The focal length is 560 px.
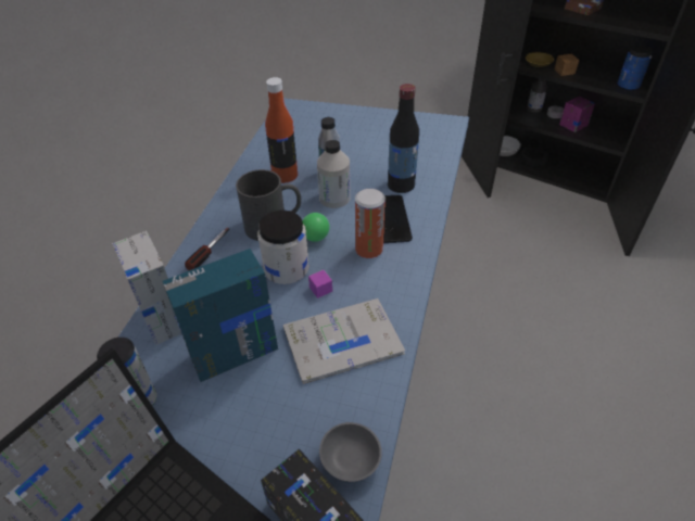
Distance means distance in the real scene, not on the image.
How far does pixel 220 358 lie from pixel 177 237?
1311 mm

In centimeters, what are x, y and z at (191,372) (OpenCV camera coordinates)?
(-25.5, 18.4, 89.8)

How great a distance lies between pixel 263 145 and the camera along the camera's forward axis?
1357 millimetres

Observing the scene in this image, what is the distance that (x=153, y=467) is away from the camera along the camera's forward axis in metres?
0.774

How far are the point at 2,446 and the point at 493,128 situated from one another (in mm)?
1835

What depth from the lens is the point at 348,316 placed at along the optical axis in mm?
965

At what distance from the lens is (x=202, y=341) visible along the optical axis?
2.705 ft

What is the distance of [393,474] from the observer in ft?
4.712

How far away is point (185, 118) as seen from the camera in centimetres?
268.1

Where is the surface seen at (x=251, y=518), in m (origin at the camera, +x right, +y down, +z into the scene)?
(-0.126, 0.338, 0.726)

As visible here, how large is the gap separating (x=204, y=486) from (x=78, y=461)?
0.170 meters

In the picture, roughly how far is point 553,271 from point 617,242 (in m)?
0.284

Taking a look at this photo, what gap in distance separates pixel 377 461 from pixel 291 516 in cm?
15.3

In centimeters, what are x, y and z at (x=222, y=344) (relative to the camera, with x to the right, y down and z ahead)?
(-19.4, 13.0, 85.1)

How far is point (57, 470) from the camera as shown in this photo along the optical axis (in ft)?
2.176

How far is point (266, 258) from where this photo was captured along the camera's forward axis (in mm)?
994

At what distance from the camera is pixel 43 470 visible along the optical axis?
0.650 metres

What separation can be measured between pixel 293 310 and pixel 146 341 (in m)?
0.261

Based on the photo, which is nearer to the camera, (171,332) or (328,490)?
(328,490)
